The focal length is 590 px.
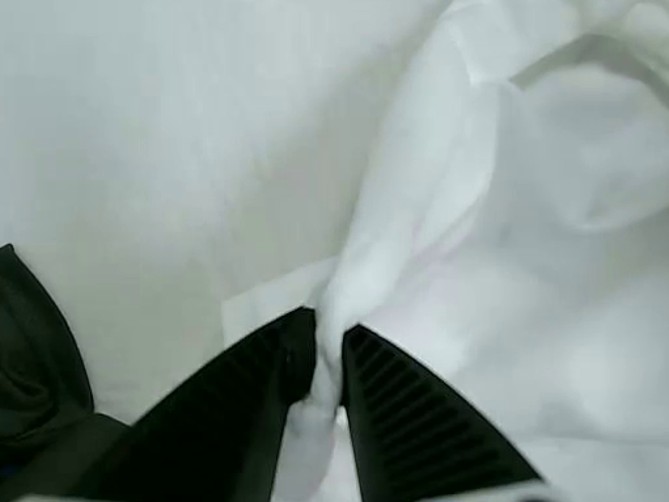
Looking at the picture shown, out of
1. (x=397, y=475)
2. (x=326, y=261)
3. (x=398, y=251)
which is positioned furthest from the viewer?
(x=326, y=261)

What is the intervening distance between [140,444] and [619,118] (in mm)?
152

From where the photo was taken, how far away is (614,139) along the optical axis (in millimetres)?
170

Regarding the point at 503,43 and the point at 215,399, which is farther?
the point at 503,43

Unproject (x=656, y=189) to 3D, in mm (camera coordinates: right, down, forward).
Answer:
(90, -17, 167)

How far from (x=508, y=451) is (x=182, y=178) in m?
0.173

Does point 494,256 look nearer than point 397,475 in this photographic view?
No

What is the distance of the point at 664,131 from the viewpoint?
0.167 m

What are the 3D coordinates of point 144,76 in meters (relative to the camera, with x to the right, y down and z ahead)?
(-0.074, -0.068, 0.231)

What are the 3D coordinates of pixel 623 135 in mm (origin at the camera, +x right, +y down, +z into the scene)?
(83, -33, 170)

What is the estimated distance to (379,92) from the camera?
0.208 meters

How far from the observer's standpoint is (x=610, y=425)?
0.175 m

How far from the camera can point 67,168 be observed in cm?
24.3

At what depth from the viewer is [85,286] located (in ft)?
0.806

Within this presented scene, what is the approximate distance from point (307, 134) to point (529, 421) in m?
0.121

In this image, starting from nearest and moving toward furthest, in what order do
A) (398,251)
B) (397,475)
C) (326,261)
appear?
(397,475), (398,251), (326,261)

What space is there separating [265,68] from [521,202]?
106 mm

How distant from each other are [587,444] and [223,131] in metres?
0.162

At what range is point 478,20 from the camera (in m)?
0.166

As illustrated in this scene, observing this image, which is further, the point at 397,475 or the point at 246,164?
the point at 246,164

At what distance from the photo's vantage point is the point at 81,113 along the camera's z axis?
0.239 m

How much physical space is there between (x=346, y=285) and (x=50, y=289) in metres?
0.158

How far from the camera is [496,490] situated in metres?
0.079
